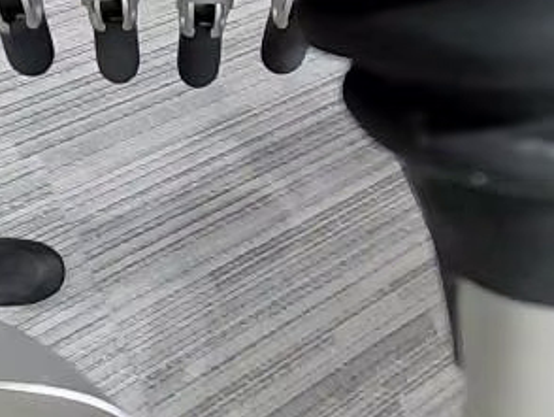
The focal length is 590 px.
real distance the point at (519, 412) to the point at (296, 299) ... 0.612 meters
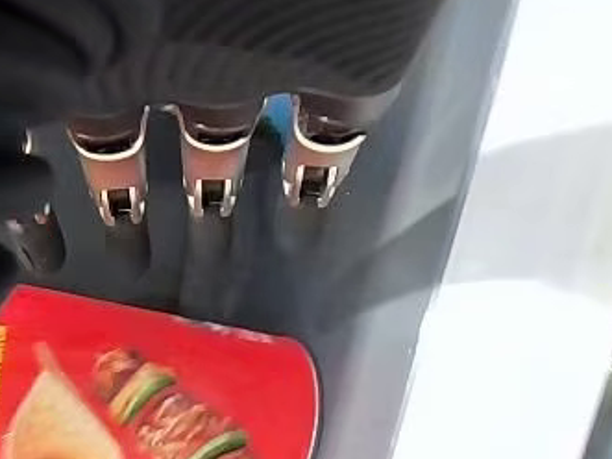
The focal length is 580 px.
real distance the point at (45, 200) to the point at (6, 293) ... 0.011 meters
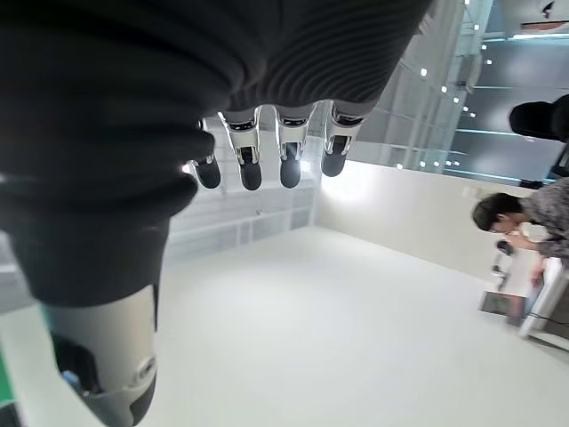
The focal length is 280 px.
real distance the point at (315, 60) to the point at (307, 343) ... 1.315 meters
